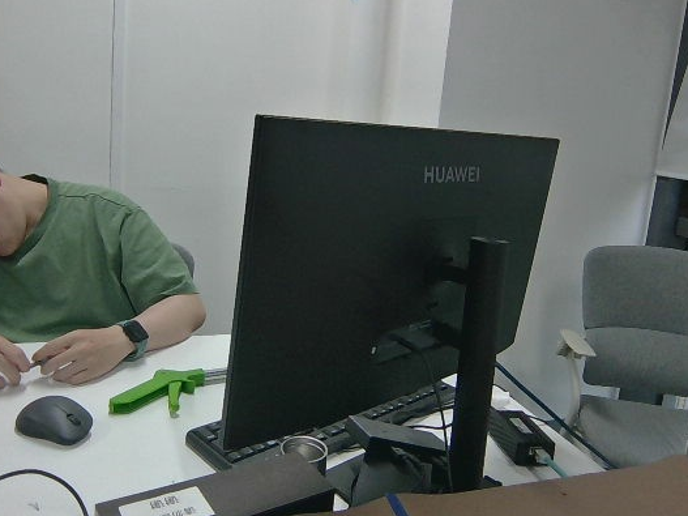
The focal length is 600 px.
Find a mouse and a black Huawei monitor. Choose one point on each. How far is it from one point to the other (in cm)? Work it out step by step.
Mouse: pixel (58, 419), depth ≈ 79.9 cm
Black Huawei monitor: pixel (359, 210), depth ≈ 59.3 cm
Difference in the image plane ≈ 47.2 cm
Depth difference = 79.9 - 59.3 = 20.6 cm
Distance = √(difference in the image plane² + depth difference²) = √(47.2² + 20.6²) = 51.5 cm
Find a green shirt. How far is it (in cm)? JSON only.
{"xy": [95, 263], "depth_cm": 121.3}
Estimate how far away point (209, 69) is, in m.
2.291
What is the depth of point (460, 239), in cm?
71.1
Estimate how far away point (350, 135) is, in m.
0.566
